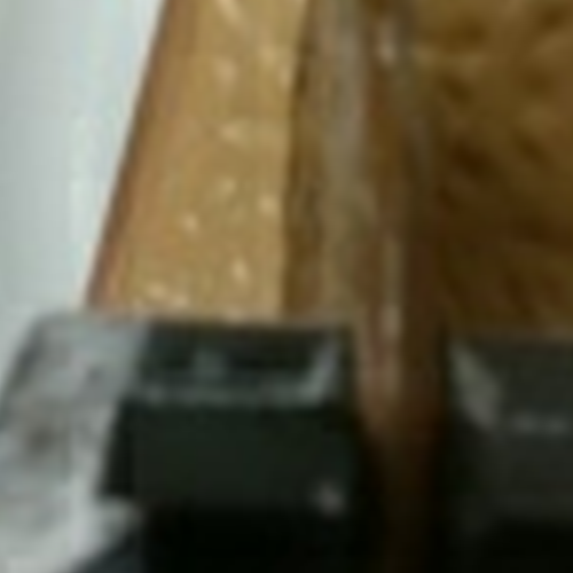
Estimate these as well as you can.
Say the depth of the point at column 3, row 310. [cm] 15.9 centimetres
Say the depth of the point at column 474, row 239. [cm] 10.5 centimetres
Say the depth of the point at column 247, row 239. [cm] 12.2 centimetres
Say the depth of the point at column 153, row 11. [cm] 14.1 centimetres
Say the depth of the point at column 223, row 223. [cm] 12.4 centimetres
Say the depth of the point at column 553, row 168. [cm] 9.9 centimetres
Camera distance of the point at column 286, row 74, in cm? 11.5 centimetres
